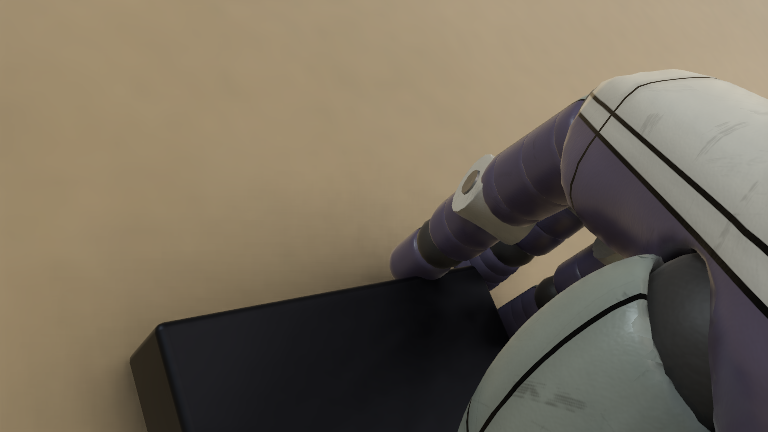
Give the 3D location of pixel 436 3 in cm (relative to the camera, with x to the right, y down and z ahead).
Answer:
(2.2, -8.8, 29.8)

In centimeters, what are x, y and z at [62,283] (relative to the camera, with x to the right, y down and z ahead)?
(-7.2, 1.5, 16.1)

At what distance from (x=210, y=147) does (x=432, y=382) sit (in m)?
0.088

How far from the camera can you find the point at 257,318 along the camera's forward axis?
0.158m

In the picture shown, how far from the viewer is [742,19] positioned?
49.7cm

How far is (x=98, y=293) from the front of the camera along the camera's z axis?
16.4cm

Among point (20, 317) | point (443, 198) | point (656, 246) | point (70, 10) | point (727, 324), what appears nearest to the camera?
point (727, 324)

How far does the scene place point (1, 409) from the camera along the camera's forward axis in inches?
5.62

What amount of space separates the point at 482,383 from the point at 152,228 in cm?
11.1

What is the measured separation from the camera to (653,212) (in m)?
0.091

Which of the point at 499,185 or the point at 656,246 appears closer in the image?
the point at 656,246

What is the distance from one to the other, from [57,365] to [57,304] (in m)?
0.014

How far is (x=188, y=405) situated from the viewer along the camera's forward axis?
0.141 meters

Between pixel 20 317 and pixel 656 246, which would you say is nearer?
pixel 656 246

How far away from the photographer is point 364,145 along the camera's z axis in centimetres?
23.4

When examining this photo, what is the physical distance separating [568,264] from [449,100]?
103mm

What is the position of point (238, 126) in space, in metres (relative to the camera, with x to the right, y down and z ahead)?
(-0.042, -0.026, 0.210)

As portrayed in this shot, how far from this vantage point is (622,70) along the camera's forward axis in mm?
361

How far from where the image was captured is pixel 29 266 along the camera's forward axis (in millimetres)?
159

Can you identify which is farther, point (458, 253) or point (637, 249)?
point (458, 253)

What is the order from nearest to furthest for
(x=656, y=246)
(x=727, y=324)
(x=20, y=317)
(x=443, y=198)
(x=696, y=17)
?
(x=727, y=324)
(x=656, y=246)
(x=20, y=317)
(x=443, y=198)
(x=696, y=17)

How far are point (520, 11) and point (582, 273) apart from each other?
0.611 feet
